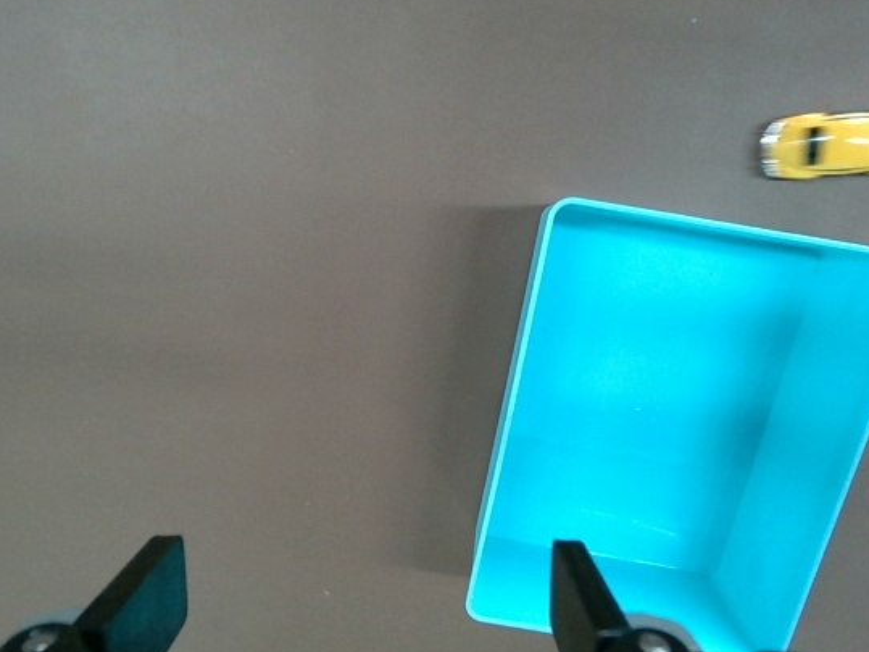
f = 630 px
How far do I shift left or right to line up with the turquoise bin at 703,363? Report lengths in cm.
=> About 25.2 cm right.
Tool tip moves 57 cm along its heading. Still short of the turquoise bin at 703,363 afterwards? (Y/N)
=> N
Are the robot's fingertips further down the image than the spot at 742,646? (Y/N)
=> N.
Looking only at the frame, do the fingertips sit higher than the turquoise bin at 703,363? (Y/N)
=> N.
